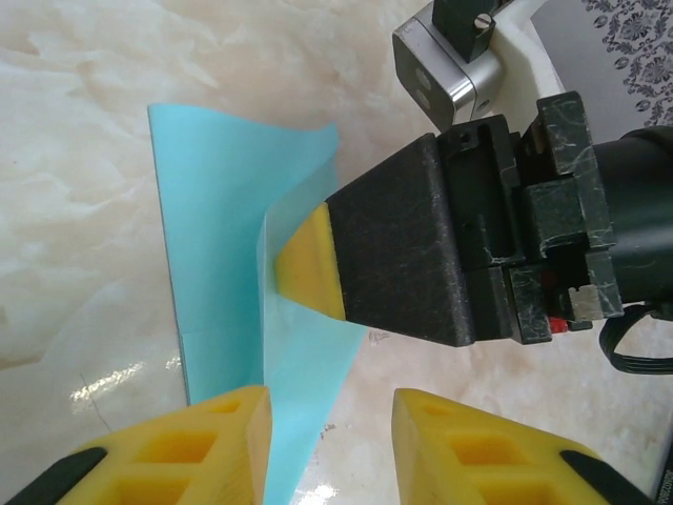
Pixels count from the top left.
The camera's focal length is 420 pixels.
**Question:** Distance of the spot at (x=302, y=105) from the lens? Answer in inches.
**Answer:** That's 8.7 inches.

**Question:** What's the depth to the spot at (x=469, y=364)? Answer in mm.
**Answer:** About 239 millimetres.

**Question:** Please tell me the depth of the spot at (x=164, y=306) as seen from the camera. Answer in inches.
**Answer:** 5.9 inches or so.

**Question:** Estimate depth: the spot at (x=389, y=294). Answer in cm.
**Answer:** 11.2 centimetres.

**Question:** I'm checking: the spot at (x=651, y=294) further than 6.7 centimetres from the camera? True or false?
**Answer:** true

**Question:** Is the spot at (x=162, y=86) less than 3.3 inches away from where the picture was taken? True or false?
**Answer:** false

